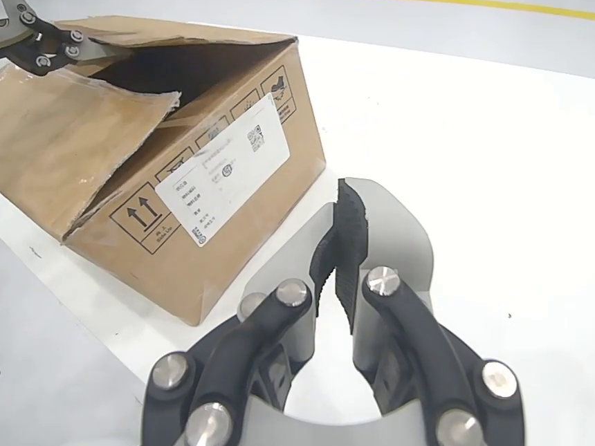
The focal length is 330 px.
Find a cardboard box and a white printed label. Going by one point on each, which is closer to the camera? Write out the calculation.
Cardboard box: pixel (85, 150), depth ≈ 22.9 cm
White printed label: pixel (211, 186), depth ≈ 26.2 cm
Comparison: 22.9 < 26.2
Answer: cardboard box
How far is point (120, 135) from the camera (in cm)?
22.9
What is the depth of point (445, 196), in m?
0.367
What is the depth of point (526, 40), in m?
1.644
